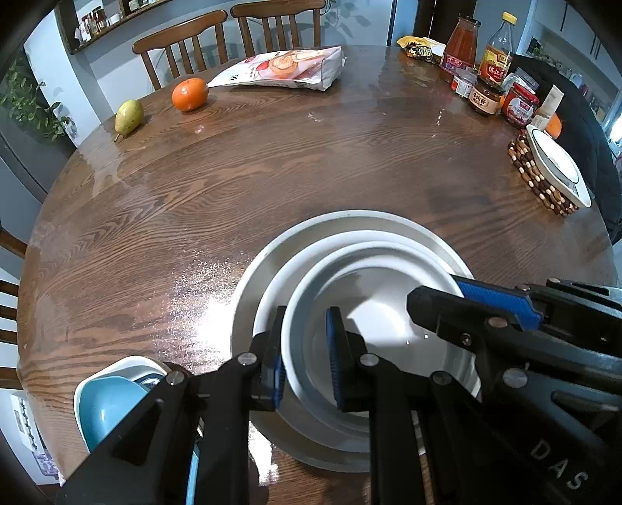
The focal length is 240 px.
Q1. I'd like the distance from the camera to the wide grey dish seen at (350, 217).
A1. Roughly 13.4 centimeters.

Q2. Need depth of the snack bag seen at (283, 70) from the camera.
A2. Roughly 27.3 centimeters.

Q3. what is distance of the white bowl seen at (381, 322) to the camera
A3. Roughly 12.7 centimeters.

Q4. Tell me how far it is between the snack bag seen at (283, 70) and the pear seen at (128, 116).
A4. Roughly 27.3 centimeters.

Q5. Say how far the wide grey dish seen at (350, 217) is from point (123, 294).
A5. Roughly 21.5 centimeters.

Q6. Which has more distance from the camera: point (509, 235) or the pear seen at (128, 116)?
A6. The pear seen at (128, 116).

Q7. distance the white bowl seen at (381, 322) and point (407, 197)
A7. Roughly 14.0 centimeters.

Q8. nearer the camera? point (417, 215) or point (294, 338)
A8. Point (294, 338).

